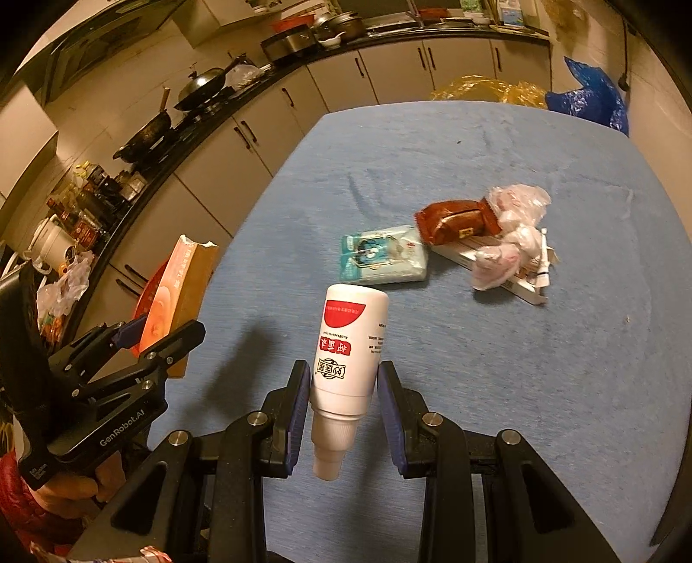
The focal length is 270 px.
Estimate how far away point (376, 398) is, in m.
0.191
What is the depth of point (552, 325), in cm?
16.4
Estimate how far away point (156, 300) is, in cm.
17.1
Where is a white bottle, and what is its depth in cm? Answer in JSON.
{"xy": [354, 317], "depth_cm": 10.9}
